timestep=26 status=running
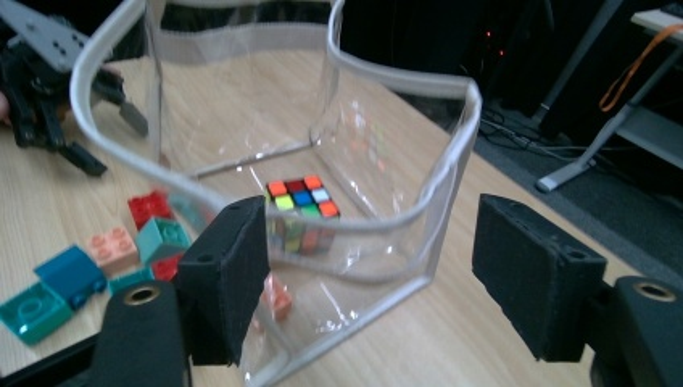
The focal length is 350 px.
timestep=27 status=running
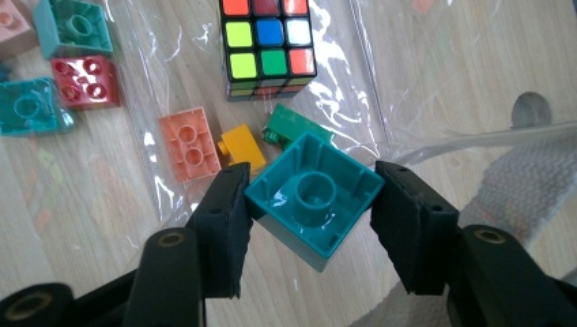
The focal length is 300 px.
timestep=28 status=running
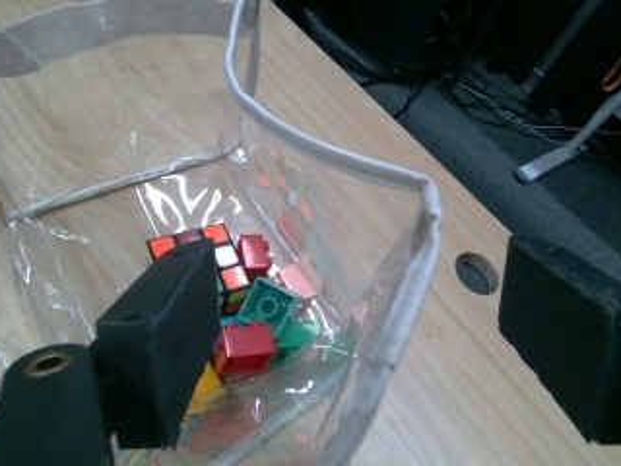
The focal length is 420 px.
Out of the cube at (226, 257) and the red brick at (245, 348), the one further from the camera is the cube.
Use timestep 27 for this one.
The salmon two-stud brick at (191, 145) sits 20.3 centimetres from the camera.
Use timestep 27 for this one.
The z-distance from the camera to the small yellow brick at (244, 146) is 20.1 centimetres.
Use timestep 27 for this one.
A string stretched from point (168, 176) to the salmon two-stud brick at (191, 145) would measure 3.7 centimetres.
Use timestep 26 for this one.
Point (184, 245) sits 31.4 centimetres from the camera.
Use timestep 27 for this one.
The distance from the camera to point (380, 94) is 25.7 centimetres.
